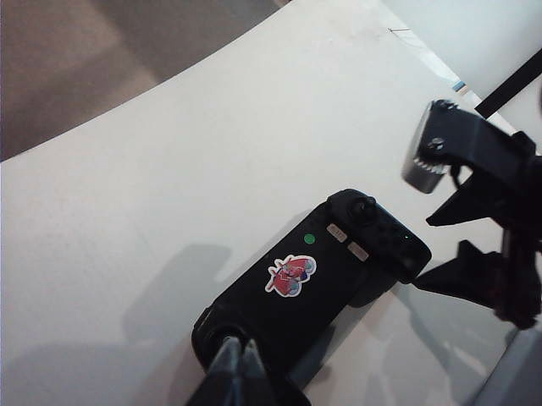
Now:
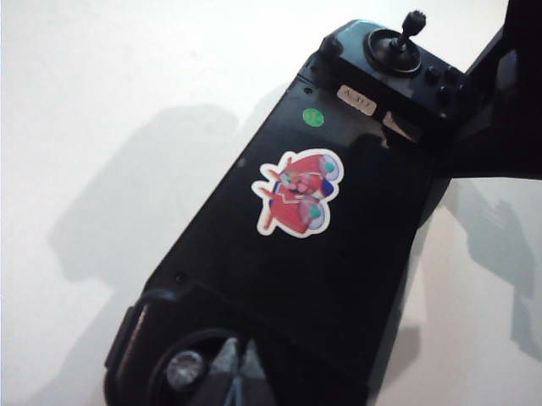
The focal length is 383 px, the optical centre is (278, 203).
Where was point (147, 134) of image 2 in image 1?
[237, 205]
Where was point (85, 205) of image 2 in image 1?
[205, 231]
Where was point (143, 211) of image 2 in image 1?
[226, 239]
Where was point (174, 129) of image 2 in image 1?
[249, 205]
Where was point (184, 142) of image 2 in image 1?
[252, 212]
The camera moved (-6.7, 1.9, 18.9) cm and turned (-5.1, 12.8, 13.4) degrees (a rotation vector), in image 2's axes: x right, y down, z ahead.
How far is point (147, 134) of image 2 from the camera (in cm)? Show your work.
Match in image 1: (237, 205)
Lens distortion: small
Corrected for the turn = (237, 205) rotated by (5.1, -12.8, -13.4) degrees = (145, 191)
Shift in y = 191 - 134 = 57 px
Pixels from centre = 191 - 203 = -12 px
Depth = (focal length * move down - pixels from centre * move ahead) / shift = (383 * 1.9 - (-12) * 18.9) / 57 = (727.7 - (-226.8)) / 57 = 954.5 / 57 = 16.7 cm
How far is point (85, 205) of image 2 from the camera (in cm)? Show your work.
Match in image 1: (205, 231)
Lens distortion: small
Corrected for the turn = (205, 231) rotated by (5.1, -12.8, -13.4) degrees = (117, 225)
Shift in x = 117 - 85 = 32 px
Pixels from centre = 117 - 278 = -161 px
Depth = (focal length * move right - pixels from centre * move ahead) / shift = (383 * (-6.7) - (-161) * 18.9) / 32 = (-2566.1 - (-3042.9)) / 32 = 476.8 / 32 = 14.9 cm
